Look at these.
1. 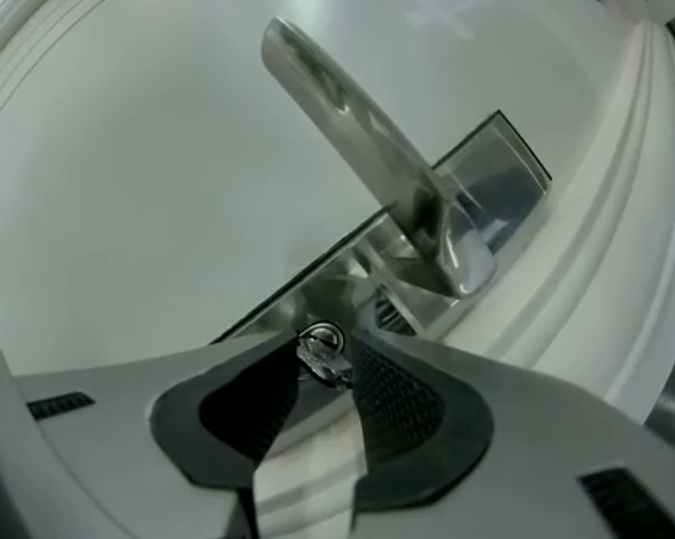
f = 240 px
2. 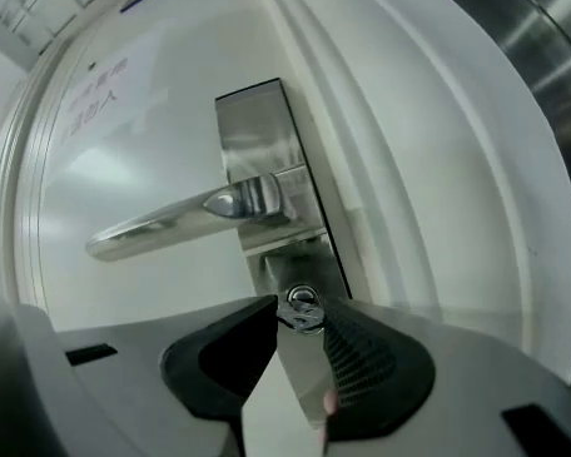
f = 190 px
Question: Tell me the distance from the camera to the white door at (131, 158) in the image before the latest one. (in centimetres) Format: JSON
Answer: {"estimate_cm": 12.9}

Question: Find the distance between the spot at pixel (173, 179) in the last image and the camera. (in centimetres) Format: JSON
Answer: {"estimate_cm": 16.6}

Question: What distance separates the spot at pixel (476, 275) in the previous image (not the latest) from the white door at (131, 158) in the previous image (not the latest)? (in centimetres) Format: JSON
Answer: {"estimate_cm": 22.2}

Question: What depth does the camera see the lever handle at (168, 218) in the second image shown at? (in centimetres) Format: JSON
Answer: {"estimate_cm": 8.8}

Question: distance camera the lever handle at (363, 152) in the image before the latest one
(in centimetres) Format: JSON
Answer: {"estimate_cm": 7.7}

